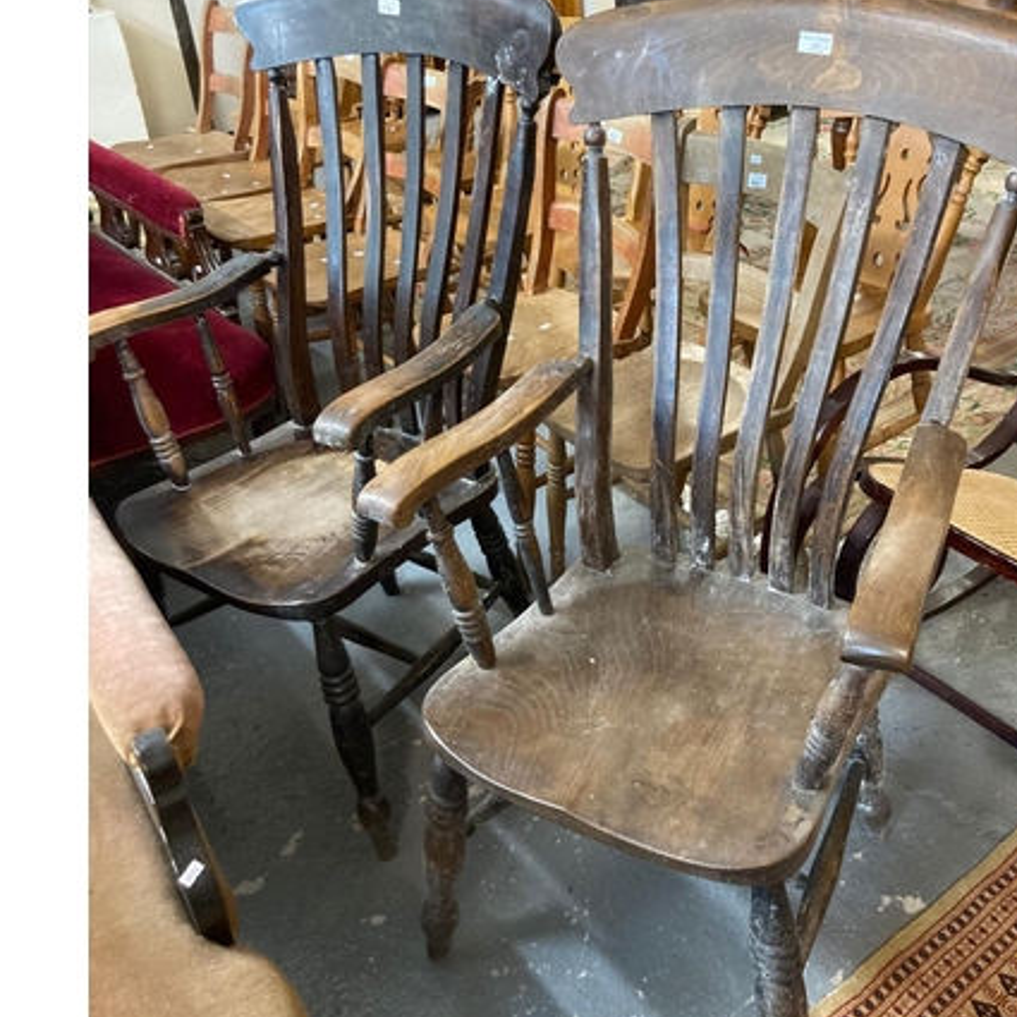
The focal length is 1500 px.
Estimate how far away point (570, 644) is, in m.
1.68
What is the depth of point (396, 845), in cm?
198.8
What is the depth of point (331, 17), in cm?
184.9
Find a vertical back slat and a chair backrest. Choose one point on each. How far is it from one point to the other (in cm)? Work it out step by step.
Vertical back slat: at (826, 348), depth ≈ 162.2 cm
Chair backrest: at (807, 80), depth ≈ 154.8 cm
Gap in the image plane ≈ 26.9 cm
Depth gap = 162.2 - 154.8 = 7.4 cm
Distance = sqrt(gap in the image plane^2 + depth gap^2) = sqrt(26.9^2 + 7.4^2) = 27.9 cm
